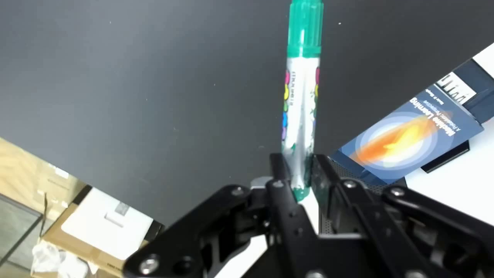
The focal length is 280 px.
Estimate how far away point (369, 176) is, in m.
0.748
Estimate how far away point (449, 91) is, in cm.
60.2
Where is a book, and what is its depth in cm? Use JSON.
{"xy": [405, 135], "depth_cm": 63.2}
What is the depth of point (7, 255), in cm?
277.6
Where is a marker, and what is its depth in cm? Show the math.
Location: (302, 97)
Edge pixels: (284, 98), (317, 101)
Span in the image = √((317 - 284)² + (101 - 98)²) = 33 px
Real span ≈ 1.8 cm
Distance = focal length · real span / span in the image = 280 · 1.8 / 33 = 15.3 cm
